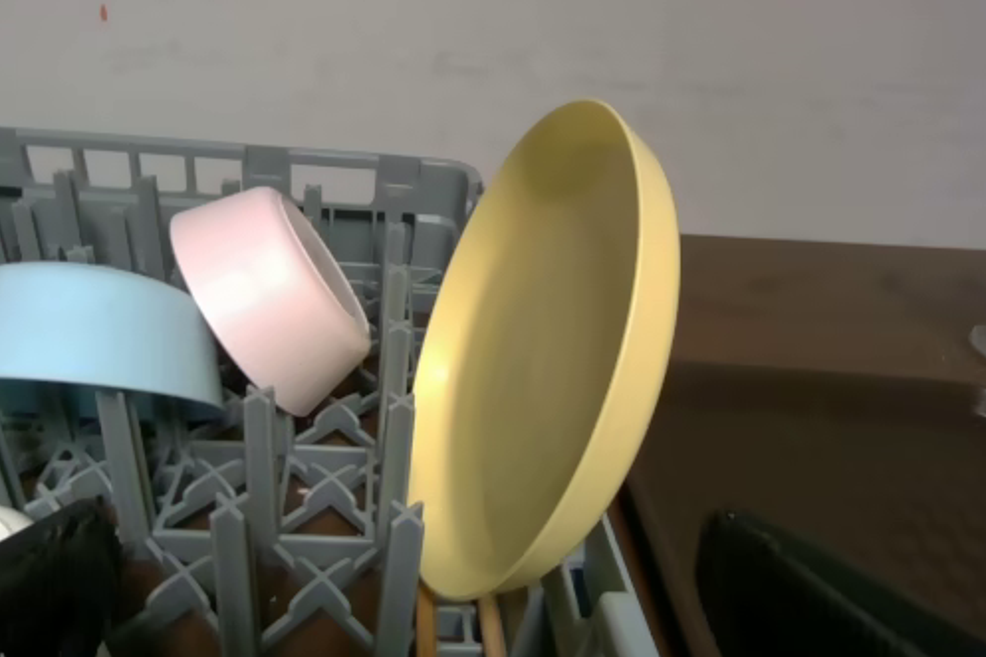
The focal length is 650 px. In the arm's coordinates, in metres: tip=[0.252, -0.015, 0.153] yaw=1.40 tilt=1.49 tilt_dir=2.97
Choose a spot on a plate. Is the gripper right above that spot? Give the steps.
Plate: pixel (546, 352)
Where the gripper would land: below the picture
Gap right in the picture ≈ 0.063 m
Gap up in the picture ≈ 0.150 m
Picture right, in the arm's axes = (cos(yaw), sin(yaw)) = (cos(1.40), sin(1.40)) = (0.170, 0.985)
Picture up, in the arm's axes = (-sin(yaw), cos(yaw)) = (-0.985, 0.170)
Move = gap right · picture right + gap up · picture up = 0.063 · (0.170, 0.985) + 0.150 · (-0.985, 0.170) = (-0.137, 0.088) m
Goal = tip + move = (0.252, -0.015) + (-0.137, 0.088) = (0.115, 0.073) m
Length of the move = √((-0.137)² + 0.088²) = 0.163 m
Lined up (within 0.02 m)? 0.163 ≥ 0.02, so no
